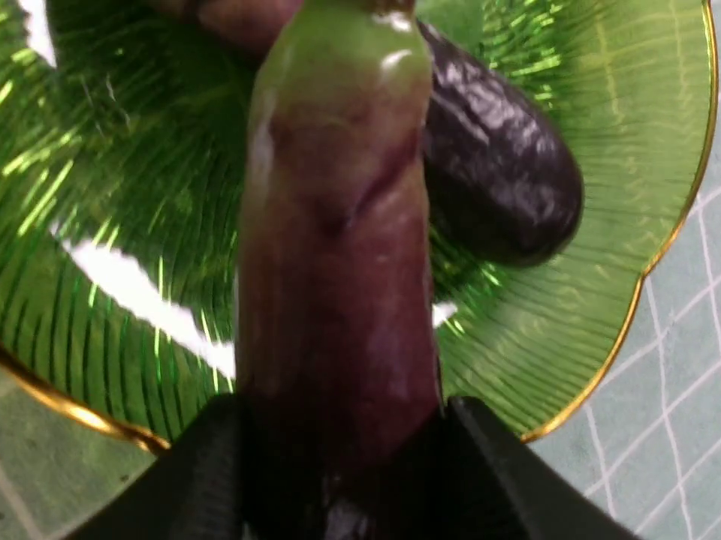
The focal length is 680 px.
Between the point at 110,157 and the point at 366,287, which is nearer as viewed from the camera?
the point at 366,287

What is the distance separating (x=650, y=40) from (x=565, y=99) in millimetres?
33

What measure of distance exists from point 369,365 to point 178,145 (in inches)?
3.90

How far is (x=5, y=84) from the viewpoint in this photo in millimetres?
135

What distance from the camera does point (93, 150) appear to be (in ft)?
0.510

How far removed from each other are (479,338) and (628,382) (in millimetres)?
103

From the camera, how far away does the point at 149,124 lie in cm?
16.6

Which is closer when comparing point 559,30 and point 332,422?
point 332,422

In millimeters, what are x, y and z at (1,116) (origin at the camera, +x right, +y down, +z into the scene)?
(-72, -31, 134)

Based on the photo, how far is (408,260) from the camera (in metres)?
0.101

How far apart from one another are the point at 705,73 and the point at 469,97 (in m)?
0.107

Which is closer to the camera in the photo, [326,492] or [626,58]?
[326,492]

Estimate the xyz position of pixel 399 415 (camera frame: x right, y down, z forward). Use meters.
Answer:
(0.006, 0.022, 0.100)

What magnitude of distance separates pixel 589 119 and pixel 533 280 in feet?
0.211

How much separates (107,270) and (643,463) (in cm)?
25.1

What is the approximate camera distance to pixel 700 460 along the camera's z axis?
13.02 inches

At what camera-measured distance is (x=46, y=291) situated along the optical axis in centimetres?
13.8

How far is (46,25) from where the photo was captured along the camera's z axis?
145mm

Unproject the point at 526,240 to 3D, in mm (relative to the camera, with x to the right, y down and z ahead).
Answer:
(50, -9, 205)

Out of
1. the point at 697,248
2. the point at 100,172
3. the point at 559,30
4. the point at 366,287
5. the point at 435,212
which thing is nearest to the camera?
the point at 366,287

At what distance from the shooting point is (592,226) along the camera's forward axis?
0.240 metres

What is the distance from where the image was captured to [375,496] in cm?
9.9

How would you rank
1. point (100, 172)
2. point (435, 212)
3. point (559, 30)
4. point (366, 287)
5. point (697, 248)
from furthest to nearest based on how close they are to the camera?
point (697, 248) → point (559, 30) → point (435, 212) → point (100, 172) → point (366, 287)
